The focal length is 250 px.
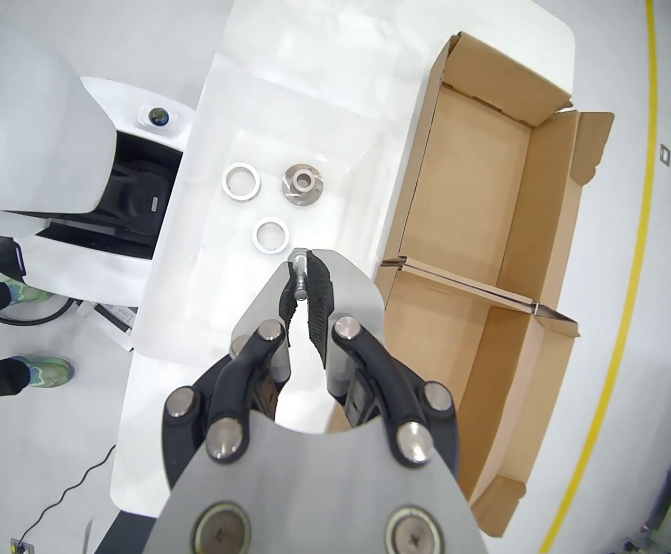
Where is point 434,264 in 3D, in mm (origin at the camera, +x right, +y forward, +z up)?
(168, 380, 2)

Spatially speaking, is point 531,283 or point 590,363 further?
point 590,363

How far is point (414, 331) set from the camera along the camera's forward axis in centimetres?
38.1

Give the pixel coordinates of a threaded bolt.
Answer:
(298, 288)

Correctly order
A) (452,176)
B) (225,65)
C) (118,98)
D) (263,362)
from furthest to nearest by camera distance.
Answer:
(118,98) → (452,176) → (225,65) → (263,362)

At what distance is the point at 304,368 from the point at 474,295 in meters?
0.261

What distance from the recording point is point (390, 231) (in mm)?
366

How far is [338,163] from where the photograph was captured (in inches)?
14.13

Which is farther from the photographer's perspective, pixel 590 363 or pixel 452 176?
pixel 590 363

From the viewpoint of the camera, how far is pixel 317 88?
0.352 metres

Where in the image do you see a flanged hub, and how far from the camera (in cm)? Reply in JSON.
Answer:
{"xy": [301, 184], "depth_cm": 34.0}

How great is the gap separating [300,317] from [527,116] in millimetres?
487

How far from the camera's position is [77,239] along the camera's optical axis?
1.986ft

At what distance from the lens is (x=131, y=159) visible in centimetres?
66.4

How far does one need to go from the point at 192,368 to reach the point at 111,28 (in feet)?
4.488

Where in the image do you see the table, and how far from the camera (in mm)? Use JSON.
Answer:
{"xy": [325, 68], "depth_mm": 353}

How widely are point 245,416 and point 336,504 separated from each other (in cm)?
2.8

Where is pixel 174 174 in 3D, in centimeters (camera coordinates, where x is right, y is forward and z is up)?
(-43.6, 73.8, 26.7)

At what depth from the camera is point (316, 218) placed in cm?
35.6

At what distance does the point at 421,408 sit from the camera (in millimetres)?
65
